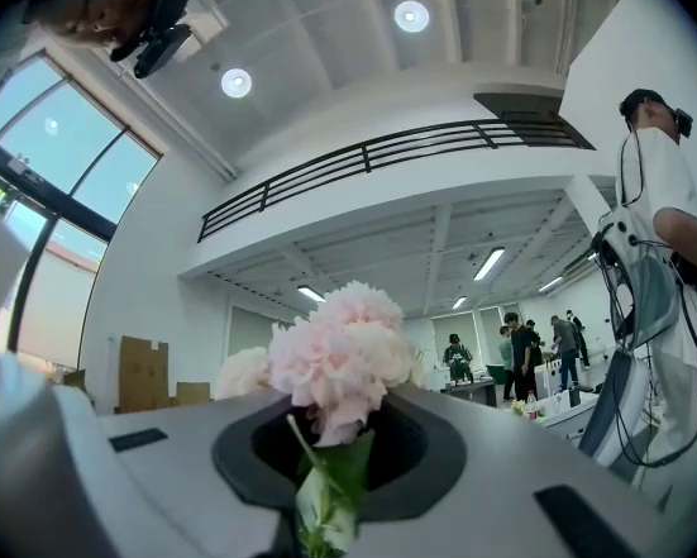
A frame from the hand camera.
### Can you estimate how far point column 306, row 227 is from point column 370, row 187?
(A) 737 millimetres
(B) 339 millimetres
A

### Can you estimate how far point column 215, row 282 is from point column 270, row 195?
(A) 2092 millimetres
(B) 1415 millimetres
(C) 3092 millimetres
A

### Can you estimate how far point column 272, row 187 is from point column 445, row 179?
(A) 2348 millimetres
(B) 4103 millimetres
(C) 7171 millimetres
A

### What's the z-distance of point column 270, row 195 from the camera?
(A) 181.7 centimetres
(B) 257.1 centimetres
B

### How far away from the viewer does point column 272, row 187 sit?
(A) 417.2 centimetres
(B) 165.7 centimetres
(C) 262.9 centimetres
C

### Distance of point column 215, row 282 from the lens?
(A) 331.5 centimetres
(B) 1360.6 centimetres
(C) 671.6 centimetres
A

